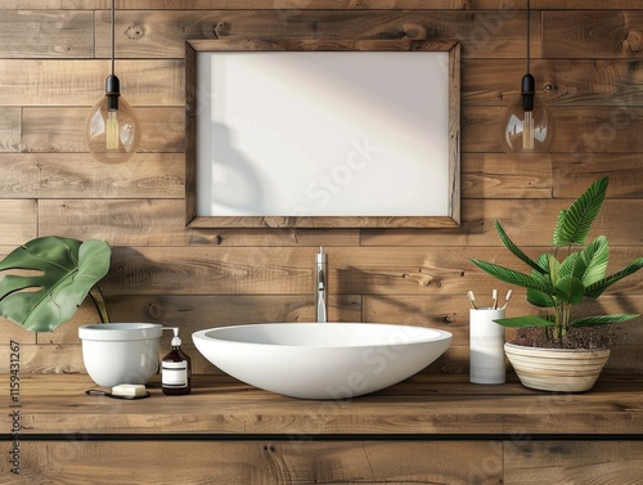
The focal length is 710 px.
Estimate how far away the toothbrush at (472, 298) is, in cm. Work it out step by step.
Edges: (469, 290), (474, 309)
Real size parallel to the image plane ≈ 4.6 cm
Apparent size = √((474 - 469)² + (309 - 290)²) = 20 px
Distance from the camera = focal length · real size / apparent size = 710 · 4.6 / 20 = 163.3 cm
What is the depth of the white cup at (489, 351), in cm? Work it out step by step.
Edges: (487, 308), (487, 384)
Real size parallel to the image plane ≈ 16.7 cm
Apparent size = 384 - 308 = 76 px
Distance from the camera = focal length · real size / apparent size = 710 · 16.7 / 76 = 156.0 cm
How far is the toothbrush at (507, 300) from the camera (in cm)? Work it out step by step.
Edges: (511, 289), (503, 309)
Real size parallel to the image plane ≈ 5.1 cm
Apparent size = √((511 - 503)² + (309 - 289)²) = 22 px
Distance from the camera = focal length · real size / apparent size = 710 · 5.1 / 22 = 164.6 cm
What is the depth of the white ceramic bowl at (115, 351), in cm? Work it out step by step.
Edges: (82, 354), (159, 354)
Real size parallel to the image plane ≈ 16.3 cm
Apparent size = 159 - 82 = 77 px
Distance from the camera = focal length · real size / apparent size = 710 · 16.3 / 77 = 150.3 cm
